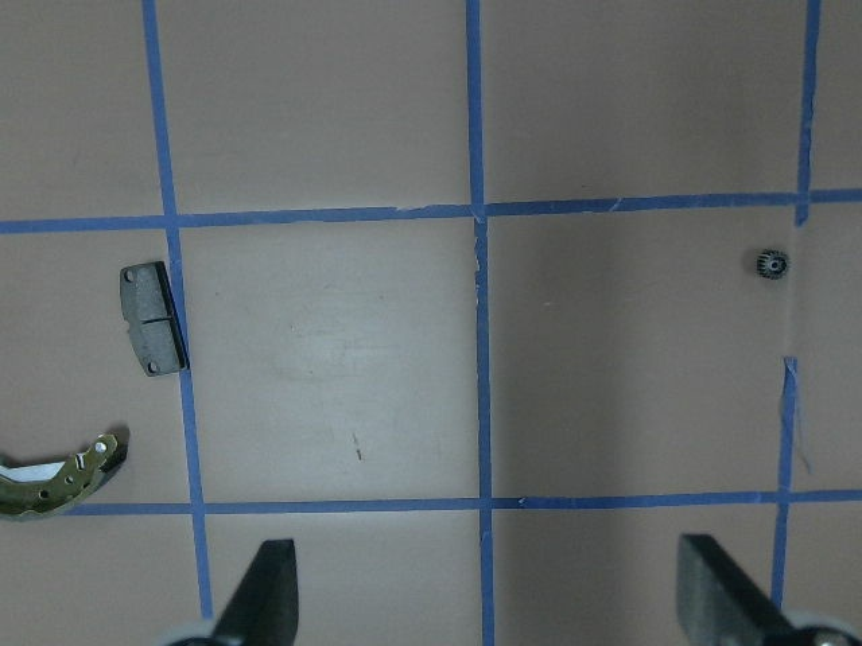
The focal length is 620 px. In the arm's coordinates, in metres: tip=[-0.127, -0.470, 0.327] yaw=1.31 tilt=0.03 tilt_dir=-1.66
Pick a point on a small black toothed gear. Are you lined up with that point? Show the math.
Small black toothed gear: at (773, 263)
Spot straight below the gripper: (465, 347)
Gap right in the picture ≈ 0.234 m
Gap up in the picture ≈ 0.061 m
Picture right, in the arm's axes = (cos(yaw), sin(yaw)) = (cos(1.31), sin(1.31)) = (0.258, 0.966)
Picture up, in the arm's axes = (-sin(yaw), cos(yaw)) = (-0.966, 0.258)
Move = gap right * picture right + gap up * picture up = 0.234 * (0.258, 0.966) + 0.061 * (-0.966, 0.258) = (0.001, 0.242) m
Goal = tip + move = (-0.127, -0.470) + (0.001, 0.242) = (-0.126, -0.228) m
Length of the move = sqrt(0.001^2 + 0.242^2) = 0.242 m
Lined up (within 0.02 m)? 0.242 >= 0.02, so no
